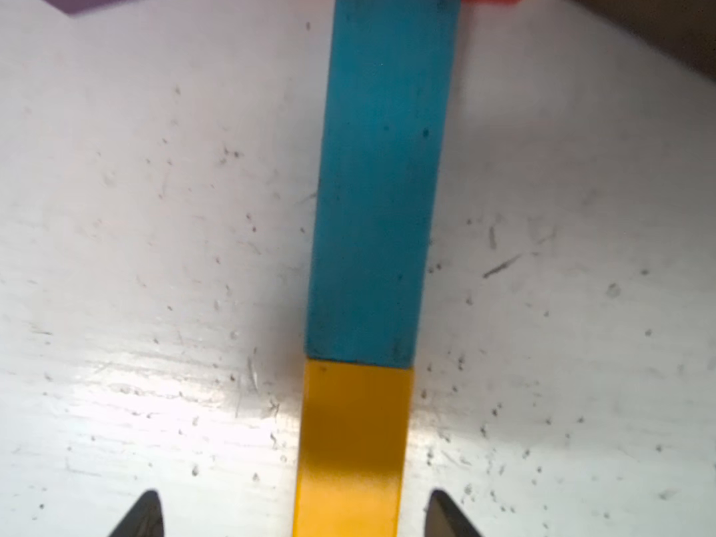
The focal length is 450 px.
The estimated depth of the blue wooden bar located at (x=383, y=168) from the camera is 11.4 centimeters.
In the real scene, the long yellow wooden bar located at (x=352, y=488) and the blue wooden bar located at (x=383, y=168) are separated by 8.1 centimeters, point to point.
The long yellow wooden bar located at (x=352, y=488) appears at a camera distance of 12.6 centimeters.
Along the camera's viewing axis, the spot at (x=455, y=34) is 11.1 centimeters out.
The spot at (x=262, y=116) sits 12.2 centimeters from the camera.
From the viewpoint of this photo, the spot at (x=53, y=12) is 11.2 centimeters away.
